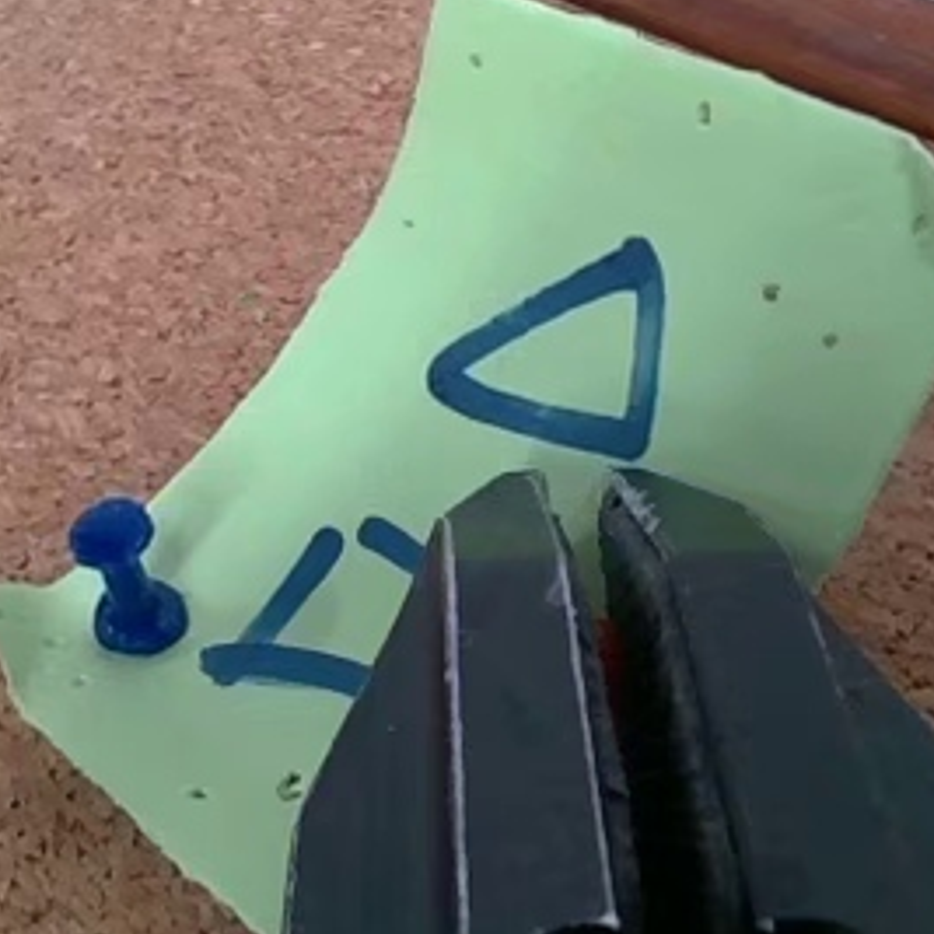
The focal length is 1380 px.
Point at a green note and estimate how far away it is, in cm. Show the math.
Location: (631, 253)
Edges: (183, 865), (779, 88)
Apparent span = √((779 - 183)² + (865 - 88)²) = 979 px
Actual span ≈ 7.1 cm
Depth = focal length × actual span / apparent span = 1380 × 7.1 / 979 = 10.0 cm
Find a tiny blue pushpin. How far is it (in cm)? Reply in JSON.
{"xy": [141, 610], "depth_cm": 10.9}
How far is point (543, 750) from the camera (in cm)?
6.9
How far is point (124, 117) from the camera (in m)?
0.16
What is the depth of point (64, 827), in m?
0.10
